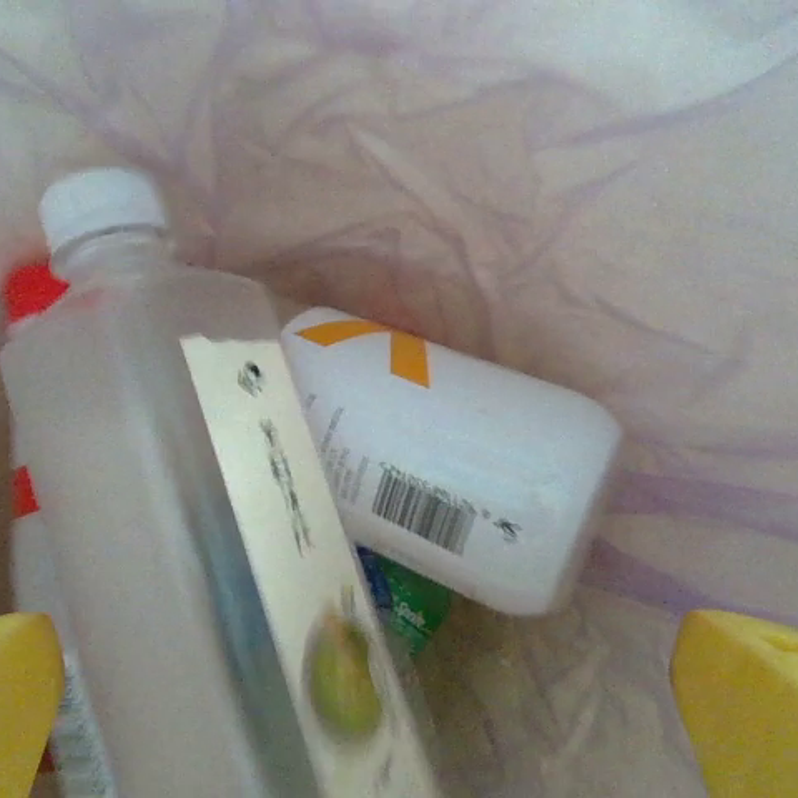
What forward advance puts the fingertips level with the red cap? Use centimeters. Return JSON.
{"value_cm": 10.9}
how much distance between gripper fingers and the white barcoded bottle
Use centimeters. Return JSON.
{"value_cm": 7.7}
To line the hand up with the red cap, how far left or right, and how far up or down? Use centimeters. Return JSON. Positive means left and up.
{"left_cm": 9.2, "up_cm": 2.0}
